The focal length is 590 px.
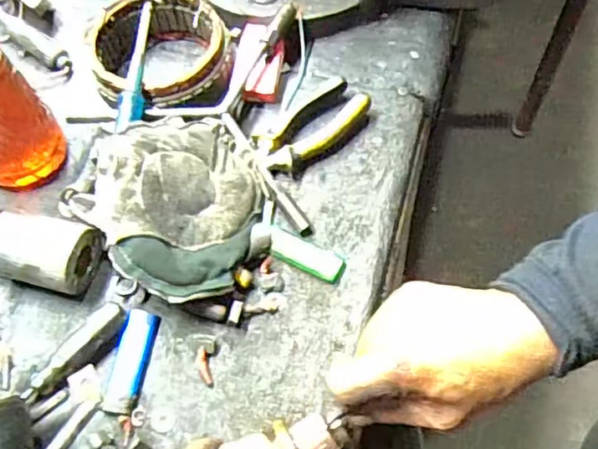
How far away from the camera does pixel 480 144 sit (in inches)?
58.00

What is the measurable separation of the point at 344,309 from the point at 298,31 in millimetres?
270

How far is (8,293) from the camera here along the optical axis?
0.476m

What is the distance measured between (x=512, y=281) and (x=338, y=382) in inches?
4.86

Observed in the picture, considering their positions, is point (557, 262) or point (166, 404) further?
point (166, 404)

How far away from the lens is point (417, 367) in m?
0.336

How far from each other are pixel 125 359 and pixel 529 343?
0.289 meters

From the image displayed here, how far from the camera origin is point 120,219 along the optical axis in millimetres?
433

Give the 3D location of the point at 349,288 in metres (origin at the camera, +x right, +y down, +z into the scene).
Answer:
(0.041, 0.052, 0.478)

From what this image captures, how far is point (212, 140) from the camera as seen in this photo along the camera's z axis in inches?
19.49

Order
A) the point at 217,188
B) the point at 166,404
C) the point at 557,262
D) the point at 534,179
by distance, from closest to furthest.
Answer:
the point at 557,262 < the point at 166,404 < the point at 217,188 < the point at 534,179

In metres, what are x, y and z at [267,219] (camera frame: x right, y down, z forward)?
(-0.027, -0.004, 0.502)

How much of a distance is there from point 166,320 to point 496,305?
254 millimetres

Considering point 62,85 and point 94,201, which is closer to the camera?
point 94,201

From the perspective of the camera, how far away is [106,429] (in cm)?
43.1

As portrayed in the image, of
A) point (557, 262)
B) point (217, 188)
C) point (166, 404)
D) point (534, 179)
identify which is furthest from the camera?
point (534, 179)

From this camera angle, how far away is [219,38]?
1.704ft

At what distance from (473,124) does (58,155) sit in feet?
3.605

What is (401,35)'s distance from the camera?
579 millimetres

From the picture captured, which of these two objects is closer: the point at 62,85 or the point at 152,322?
the point at 152,322

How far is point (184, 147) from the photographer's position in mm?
481

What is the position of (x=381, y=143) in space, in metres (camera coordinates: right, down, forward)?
(0.075, -0.073, 0.534)

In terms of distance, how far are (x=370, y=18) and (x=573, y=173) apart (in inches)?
43.26
